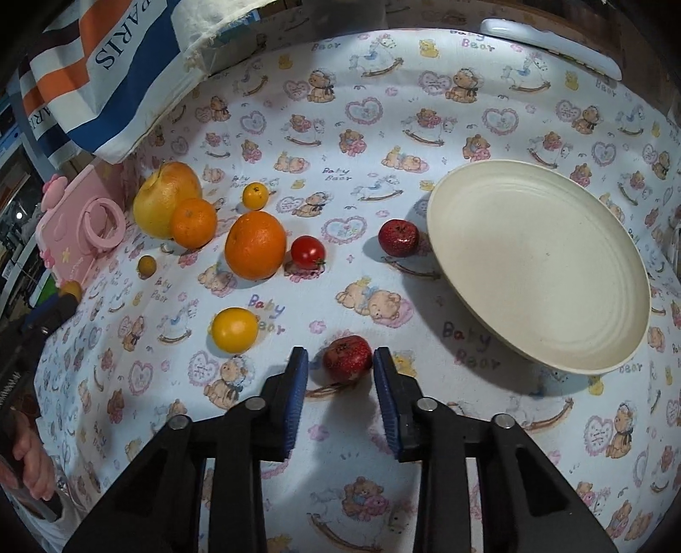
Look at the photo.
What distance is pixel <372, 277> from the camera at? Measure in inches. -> approx. 6.8 in
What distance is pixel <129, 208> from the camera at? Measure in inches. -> approx. 15.6 in
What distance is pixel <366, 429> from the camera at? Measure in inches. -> approx. 4.7 in
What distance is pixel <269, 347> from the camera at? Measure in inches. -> approx. 6.2 in
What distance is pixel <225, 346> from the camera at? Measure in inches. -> approx. 5.7 in
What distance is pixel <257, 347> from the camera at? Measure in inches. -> approx. 6.3 in
